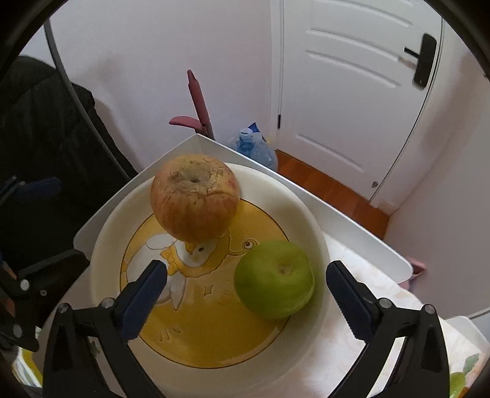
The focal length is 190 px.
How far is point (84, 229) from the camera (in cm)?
14.0
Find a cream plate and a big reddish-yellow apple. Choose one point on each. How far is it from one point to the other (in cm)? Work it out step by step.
Cream plate: pixel (104, 262), depth ~ 13.1 cm
Big reddish-yellow apple: pixel (194, 197), depth ~ 11.6 cm
Gap across the image ~ 11.2 cm
Depth gap = 13.1 - 11.6 = 1.5 cm
Distance = sqrt(gap across the image**2 + depth gap**2) = sqrt(11.2**2 + 1.5**2) = 11.3 cm
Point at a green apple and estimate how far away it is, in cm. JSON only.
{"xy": [273, 278], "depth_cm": 10.0}
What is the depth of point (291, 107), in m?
0.97
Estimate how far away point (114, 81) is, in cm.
35.6
